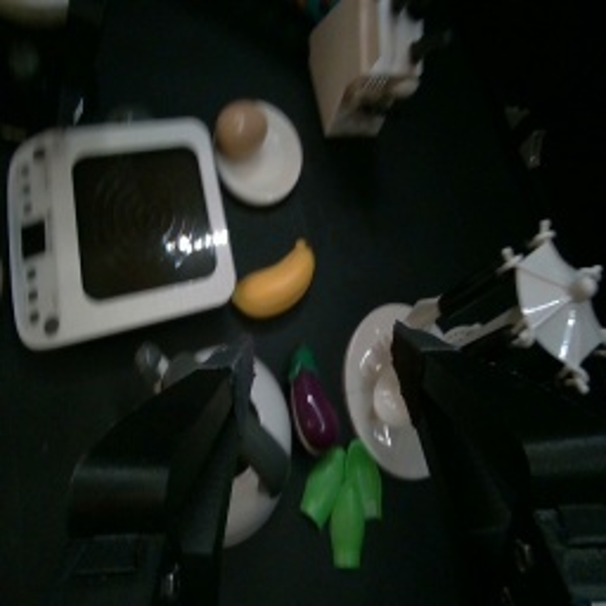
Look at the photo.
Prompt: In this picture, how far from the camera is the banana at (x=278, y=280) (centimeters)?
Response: About 39.2 centimeters

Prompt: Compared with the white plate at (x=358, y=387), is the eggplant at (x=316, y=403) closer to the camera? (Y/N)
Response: Y

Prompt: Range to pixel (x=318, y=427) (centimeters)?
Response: About 34.8 centimeters

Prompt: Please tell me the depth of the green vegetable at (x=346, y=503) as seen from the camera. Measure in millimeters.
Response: About 365 millimeters

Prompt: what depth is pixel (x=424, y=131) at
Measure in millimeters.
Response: About 548 millimeters

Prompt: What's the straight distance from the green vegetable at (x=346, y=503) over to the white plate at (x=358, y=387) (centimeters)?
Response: About 9.0 centimeters

